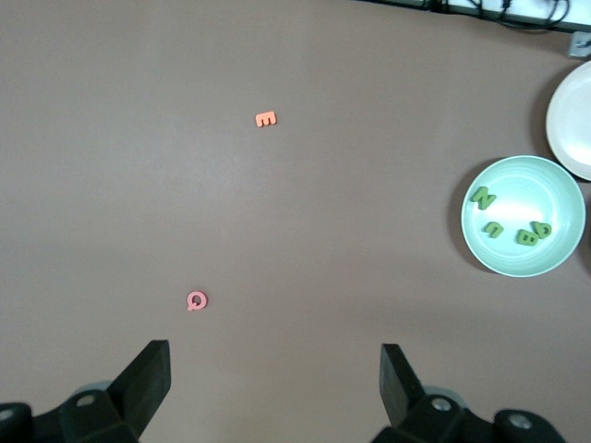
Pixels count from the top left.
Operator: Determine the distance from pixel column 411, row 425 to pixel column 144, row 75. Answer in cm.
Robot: Roughly 67.3 centimetres
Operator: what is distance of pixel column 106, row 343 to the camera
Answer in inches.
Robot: Roughly 25.1 inches
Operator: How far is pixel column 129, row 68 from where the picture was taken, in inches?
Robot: Roughly 24.1 inches
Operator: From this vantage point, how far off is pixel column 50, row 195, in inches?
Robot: Roughly 24.7 inches
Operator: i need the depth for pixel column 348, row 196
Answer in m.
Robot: Roughly 0.610 metres
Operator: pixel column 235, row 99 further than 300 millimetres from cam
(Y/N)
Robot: Y
